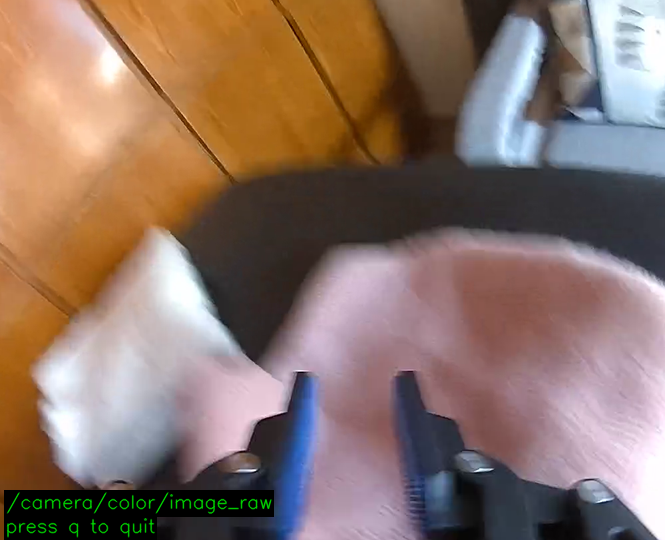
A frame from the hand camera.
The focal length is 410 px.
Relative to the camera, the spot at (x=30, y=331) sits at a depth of 49 cm.
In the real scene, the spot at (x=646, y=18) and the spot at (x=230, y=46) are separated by 68 cm, point to point.
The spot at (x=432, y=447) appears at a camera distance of 8 cm.
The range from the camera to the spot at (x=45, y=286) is 50 cm.
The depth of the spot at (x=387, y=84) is 92 cm.
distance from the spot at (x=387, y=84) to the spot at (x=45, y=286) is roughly 84 cm
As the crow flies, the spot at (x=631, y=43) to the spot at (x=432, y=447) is 68 cm.
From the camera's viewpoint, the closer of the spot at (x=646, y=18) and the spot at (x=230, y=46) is the spot at (x=646, y=18).
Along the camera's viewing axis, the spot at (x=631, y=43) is 43 cm out.
